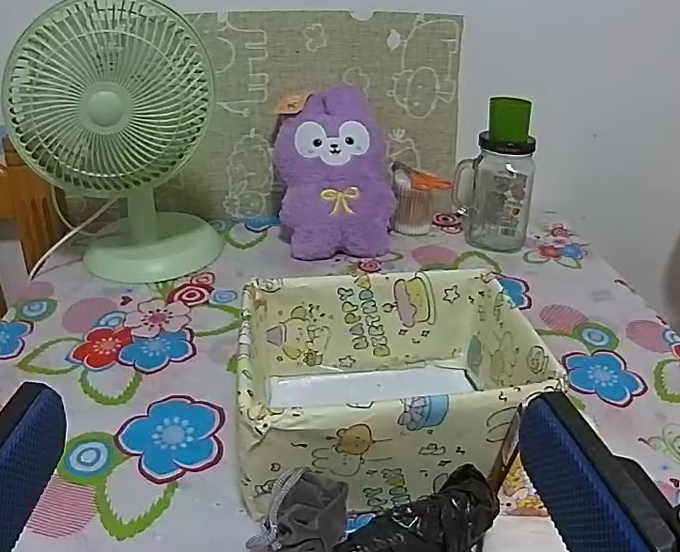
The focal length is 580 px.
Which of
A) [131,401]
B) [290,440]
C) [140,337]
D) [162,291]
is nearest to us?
[290,440]

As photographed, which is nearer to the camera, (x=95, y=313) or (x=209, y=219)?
(x=95, y=313)

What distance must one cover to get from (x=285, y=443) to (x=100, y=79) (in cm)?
37.8

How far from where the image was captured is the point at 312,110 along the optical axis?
0.700 metres

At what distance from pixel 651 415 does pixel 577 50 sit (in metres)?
0.545

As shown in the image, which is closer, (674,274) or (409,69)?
(409,69)

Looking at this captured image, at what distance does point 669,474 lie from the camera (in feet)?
1.209

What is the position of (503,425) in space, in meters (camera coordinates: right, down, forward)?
(0.098, 0.090, 0.328)

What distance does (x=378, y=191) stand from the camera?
68.7 centimetres

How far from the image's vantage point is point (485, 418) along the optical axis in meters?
0.322

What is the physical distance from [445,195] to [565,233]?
180mm

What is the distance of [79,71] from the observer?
1.561ft

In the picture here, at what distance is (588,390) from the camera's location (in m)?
0.464

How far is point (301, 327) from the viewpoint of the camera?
1.463 feet

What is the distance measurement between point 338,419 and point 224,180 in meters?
0.540

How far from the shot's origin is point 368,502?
34.5 centimetres

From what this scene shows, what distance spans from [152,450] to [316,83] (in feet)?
1.698

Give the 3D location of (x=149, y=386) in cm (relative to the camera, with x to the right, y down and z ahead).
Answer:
(-15.9, 9.6, 46.6)

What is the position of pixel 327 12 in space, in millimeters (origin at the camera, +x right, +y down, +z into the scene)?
(-12, -337, 689)

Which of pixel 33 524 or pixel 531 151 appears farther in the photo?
pixel 531 151

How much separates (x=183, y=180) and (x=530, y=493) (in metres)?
0.618

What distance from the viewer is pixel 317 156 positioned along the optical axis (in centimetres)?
67.3

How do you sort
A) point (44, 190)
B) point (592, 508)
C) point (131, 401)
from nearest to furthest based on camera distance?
point (592, 508) < point (131, 401) < point (44, 190)
